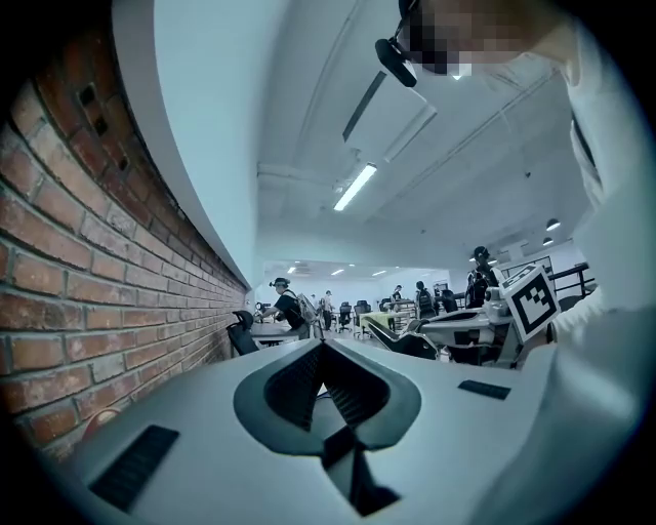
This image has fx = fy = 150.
So how far away from us is the spot at pixel (299, 268) in this picture (m)?
5.01 m.
I need to know which of the spot at pixel (318, 253) and the spot at pixel (191, 235) is farther from the camera.
The spot at pixel (318, 253).
What's nearer the camera in this picture, the spot at pixel (397, 310) or the spot at pixel (379, 293)?
The spot at pixel (397, 310).
Camera distance of the spot at pixel (422, 225) (m)?
4.38 m.
If you stretched a string from the spot at pixel (191, 235) straight to the spot at pixel (318, 253), how long would it be (m)?
3.06 m.
How far does the spot at pixel (250, 338) lie from the point of view of this shot (m)?
1.28 m.
Say how far the spot at pixel (250, 338) is from the spot at pixel (379, 293). (Unit: m)
4.41 m.
